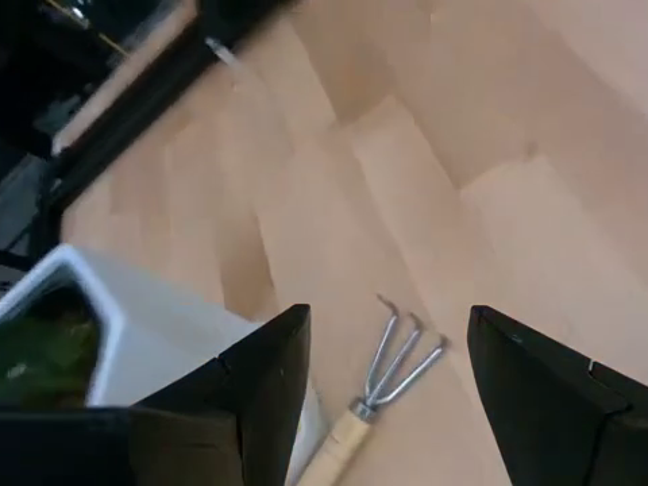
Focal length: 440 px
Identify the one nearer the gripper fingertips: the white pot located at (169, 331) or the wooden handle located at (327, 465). the white pot
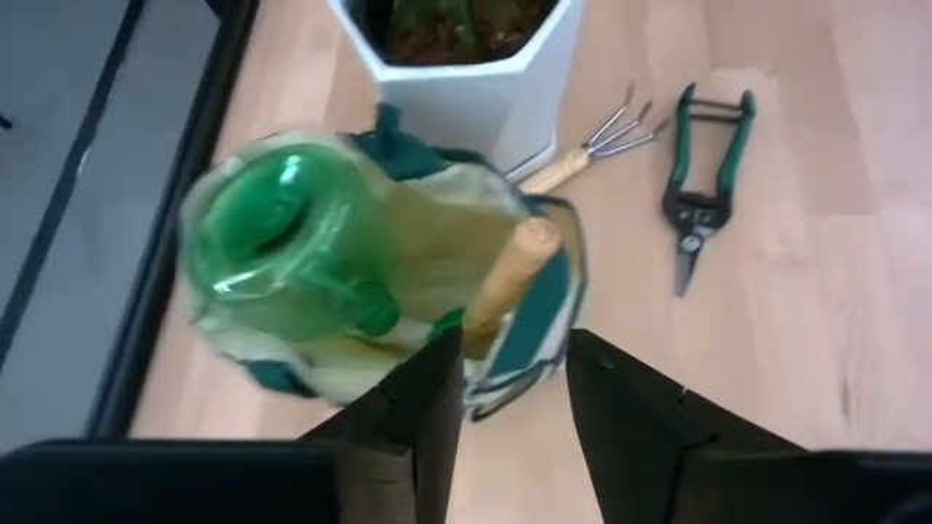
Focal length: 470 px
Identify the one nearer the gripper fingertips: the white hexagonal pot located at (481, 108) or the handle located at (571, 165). the white hexagonal pot
